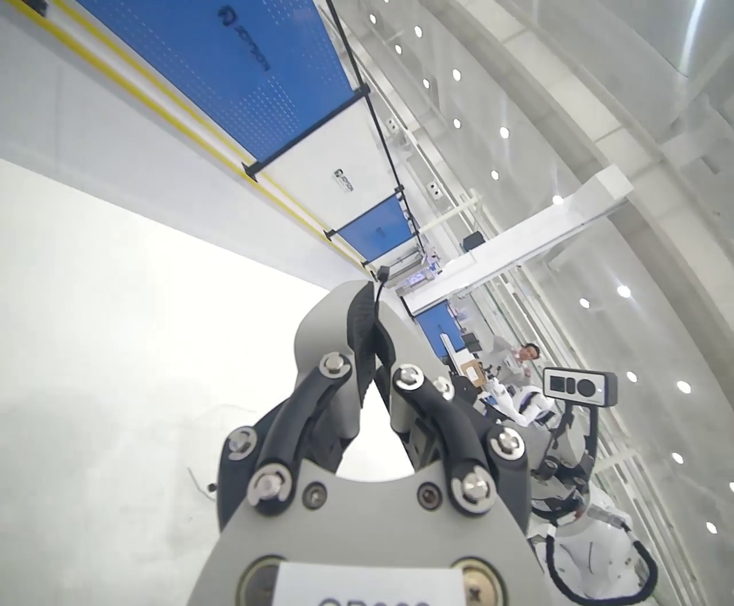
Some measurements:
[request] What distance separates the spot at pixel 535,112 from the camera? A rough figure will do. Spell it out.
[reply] thirteen feet
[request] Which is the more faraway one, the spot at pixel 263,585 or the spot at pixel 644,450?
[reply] the spot at pixel 644,450
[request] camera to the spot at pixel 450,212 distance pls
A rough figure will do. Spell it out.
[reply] seventeen feet
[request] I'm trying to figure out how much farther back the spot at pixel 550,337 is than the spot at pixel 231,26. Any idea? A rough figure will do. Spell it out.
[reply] twelve feet
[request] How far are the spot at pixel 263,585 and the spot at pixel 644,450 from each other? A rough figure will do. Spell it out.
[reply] twenty-two feet
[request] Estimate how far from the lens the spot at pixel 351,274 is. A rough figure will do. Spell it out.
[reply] thirteen feet
